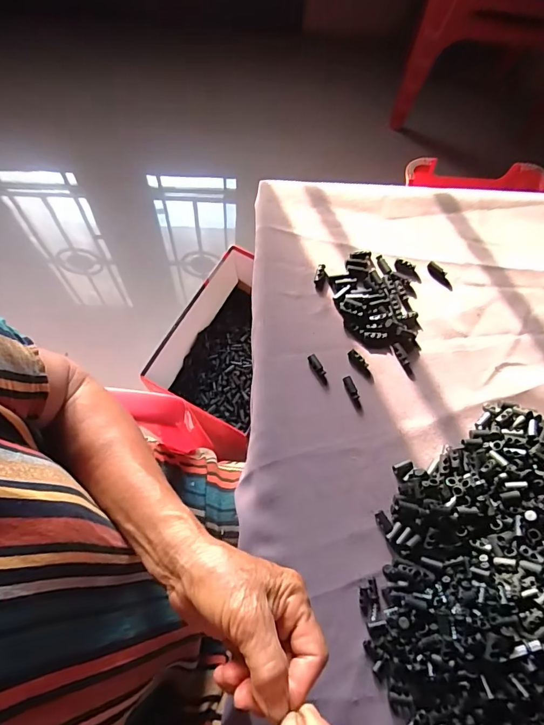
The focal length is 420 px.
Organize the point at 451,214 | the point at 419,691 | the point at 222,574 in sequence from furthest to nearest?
the point at 451,214
the point at 419,691
the point at 222,574

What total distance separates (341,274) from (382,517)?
0.841 ft

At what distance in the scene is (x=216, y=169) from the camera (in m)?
2.090

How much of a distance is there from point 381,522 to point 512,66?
126.6 cm

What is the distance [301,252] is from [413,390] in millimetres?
199

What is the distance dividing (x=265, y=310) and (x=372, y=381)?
0.447ft

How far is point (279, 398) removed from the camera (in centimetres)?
42.1

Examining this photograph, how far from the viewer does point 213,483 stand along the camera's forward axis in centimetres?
48.0

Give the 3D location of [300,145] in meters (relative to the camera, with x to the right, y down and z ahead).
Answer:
(0.126, -0.961, 1.863)

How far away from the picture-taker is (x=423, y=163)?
87.5 cm

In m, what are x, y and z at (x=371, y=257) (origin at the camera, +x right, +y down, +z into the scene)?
(0.114, -0.121, 0.481)

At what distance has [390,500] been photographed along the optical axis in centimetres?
38.5

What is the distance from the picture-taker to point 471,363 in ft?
1.453

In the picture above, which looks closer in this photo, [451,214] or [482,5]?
[451,214]

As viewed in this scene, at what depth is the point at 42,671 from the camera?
0.224m

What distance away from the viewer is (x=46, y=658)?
227 mm

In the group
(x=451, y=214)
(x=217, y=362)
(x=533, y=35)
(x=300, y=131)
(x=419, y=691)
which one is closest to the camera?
(x=419, y=691)

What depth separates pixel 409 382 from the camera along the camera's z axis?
0.431 meters

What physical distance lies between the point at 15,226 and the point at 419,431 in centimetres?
270.7

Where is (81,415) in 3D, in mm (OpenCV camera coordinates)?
(-151, 42, 333)

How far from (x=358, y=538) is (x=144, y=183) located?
2.240 metres

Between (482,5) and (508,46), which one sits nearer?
(482,5)

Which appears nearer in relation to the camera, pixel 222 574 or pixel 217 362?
pixel 222 574
